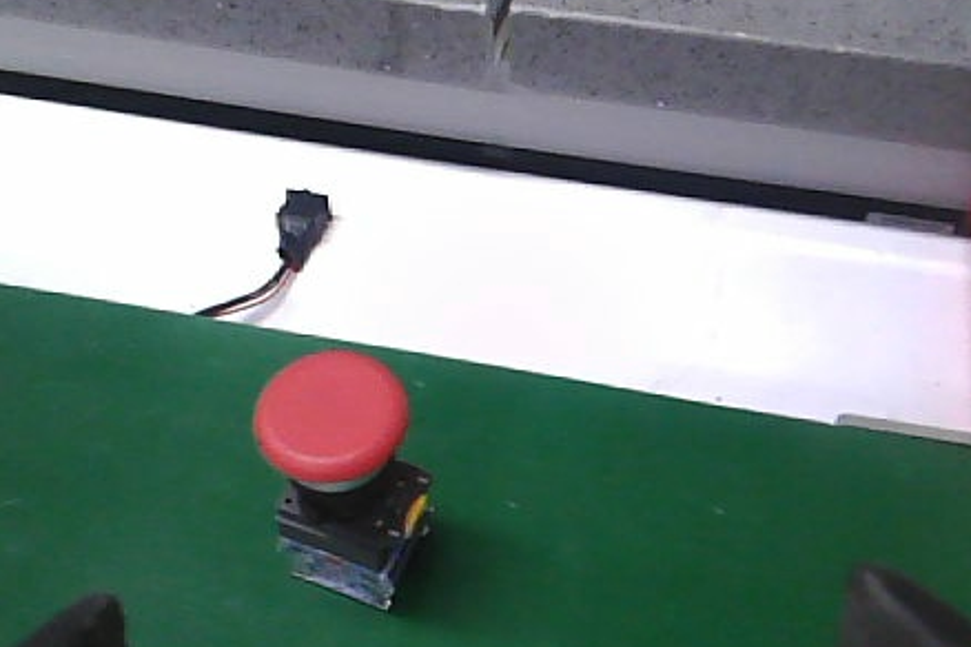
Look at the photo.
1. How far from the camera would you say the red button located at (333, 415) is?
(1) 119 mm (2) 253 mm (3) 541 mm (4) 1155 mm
2
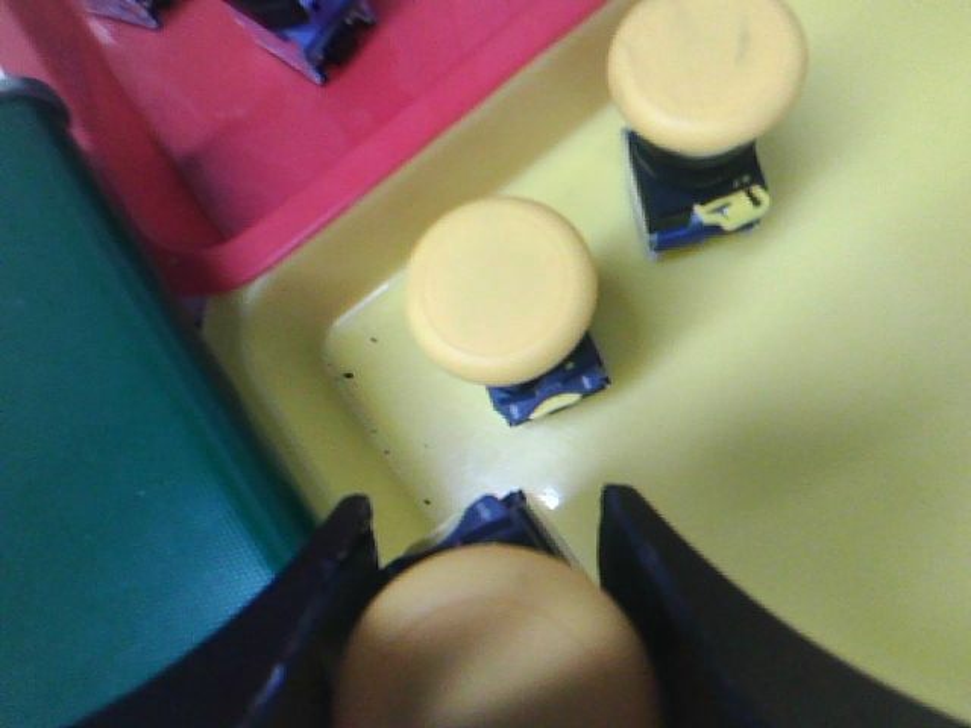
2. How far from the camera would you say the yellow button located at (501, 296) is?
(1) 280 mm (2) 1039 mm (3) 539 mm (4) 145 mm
4
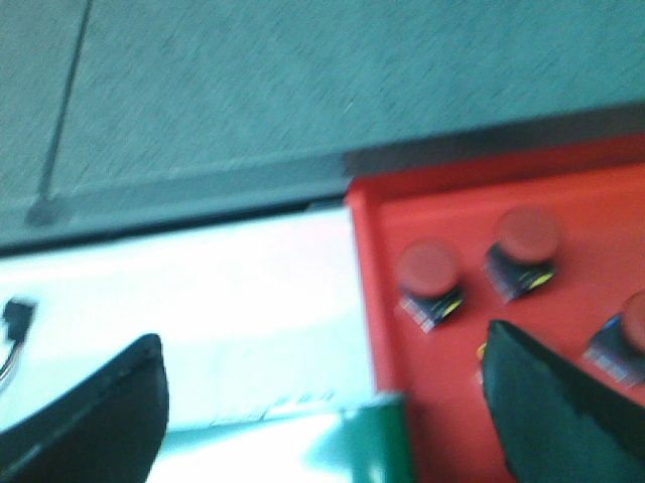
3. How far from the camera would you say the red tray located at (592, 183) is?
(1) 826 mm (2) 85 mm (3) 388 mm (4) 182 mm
3
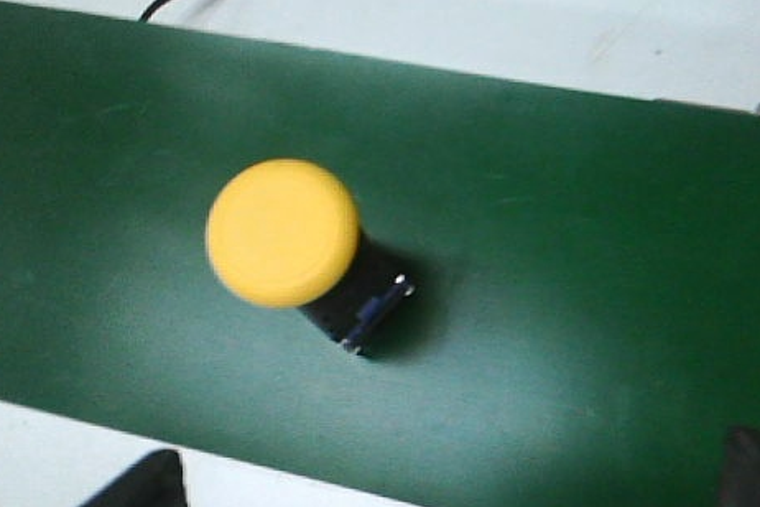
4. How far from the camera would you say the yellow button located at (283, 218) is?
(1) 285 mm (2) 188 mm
2
